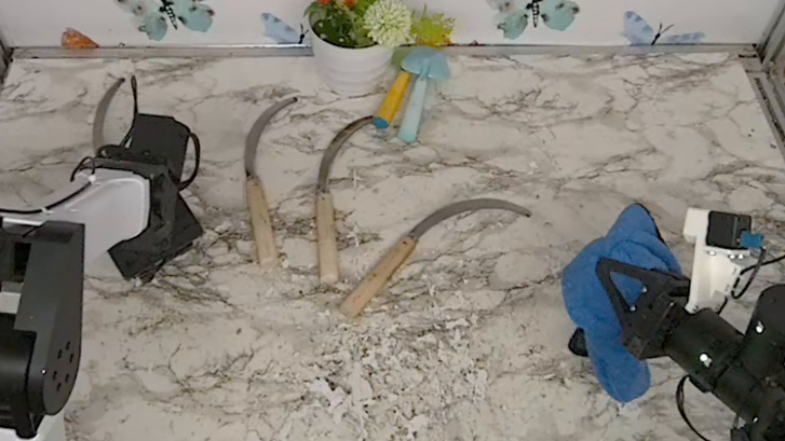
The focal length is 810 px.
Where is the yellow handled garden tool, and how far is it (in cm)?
(393, 97), 115.4 cm
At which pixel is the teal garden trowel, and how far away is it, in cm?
(425, 61), 119.1 cm
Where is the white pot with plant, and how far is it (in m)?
(357, 32), 1.071 m
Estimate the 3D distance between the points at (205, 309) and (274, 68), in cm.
40.9
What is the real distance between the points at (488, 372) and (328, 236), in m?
0.247
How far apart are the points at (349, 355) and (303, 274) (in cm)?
11.7
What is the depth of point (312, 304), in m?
0.967
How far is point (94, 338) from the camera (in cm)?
94.2
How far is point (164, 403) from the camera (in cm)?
89.4
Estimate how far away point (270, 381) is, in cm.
90.7
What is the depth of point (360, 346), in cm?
93.4
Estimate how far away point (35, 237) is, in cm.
54.0
